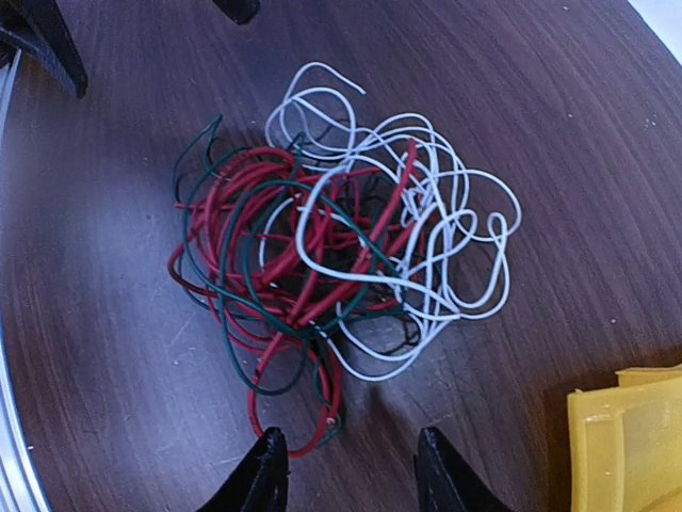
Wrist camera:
**How much distance separates the camera from the spot at (187, 329), in cm? Round it. Reply in plain English.**
Somewhere near 19 centimeters.

**please estimate depth for the spot at (327, 27)
[cm] Round it. Reply in plain English.**
The camera is 24 centimeters from the spot at (327, 27).

**I'm trying to tell which is farther from the camera, the spot at (178, 21) or the spot at (549, 235). Reply in plain English.**
The more distant is the spot at (178, 21).

**Compute the norm of the vector from the spot at (178, 21) to the spot at (549, 235). [cm] Round it. Reply in plain English.**
Close to 34 centimeters.

**The spot at (441, 368) is how far from the camera, in cm? Round it. Reply in plain English.**
About 18 centimeters from the camera.

